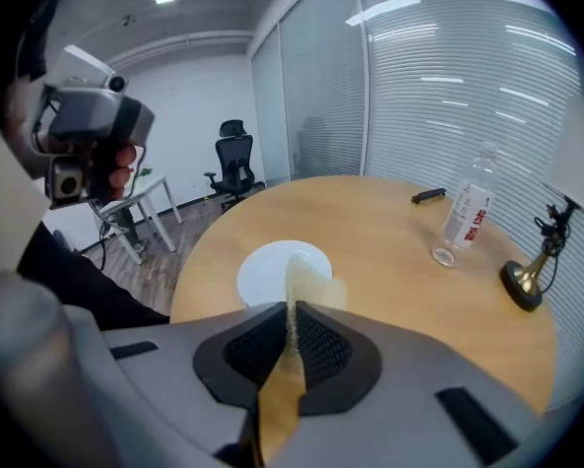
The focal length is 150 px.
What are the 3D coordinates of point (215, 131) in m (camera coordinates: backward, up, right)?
(-2.057, 1.725, -1.308)

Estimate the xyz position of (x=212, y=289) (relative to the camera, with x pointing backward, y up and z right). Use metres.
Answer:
(-0.233, -0.096, -0.138)

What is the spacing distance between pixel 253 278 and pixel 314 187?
46.6cm

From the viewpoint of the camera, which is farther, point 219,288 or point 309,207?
point 309,207

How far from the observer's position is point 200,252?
0.312 metres

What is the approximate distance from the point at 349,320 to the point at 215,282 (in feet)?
0.792

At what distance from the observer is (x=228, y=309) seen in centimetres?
20.1

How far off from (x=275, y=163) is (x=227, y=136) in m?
0.879

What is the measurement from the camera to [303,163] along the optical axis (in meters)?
1.523

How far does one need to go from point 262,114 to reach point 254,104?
43.6cm

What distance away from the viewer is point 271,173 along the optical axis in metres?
2.453

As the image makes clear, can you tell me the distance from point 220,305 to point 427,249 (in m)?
0.411

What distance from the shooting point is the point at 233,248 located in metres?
0.317

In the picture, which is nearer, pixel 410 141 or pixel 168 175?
pixel 410 141

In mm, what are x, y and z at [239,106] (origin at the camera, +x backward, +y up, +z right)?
(-1997, 2163, -902)

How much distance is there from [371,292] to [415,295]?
0.073 metres

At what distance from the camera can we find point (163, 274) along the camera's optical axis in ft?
3.938

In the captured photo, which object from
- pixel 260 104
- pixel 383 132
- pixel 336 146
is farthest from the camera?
pixel 260 104

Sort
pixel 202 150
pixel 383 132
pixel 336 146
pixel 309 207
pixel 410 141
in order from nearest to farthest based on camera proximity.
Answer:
pixel 309 207 → pixel 410 141 → pixel 383 132 → pixel 336 146 → pixel 202 150

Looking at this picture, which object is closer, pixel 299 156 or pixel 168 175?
pixel 299 156

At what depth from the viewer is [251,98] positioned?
197.7cm

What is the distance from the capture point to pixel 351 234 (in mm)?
322

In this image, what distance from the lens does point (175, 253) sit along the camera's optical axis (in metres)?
1.442
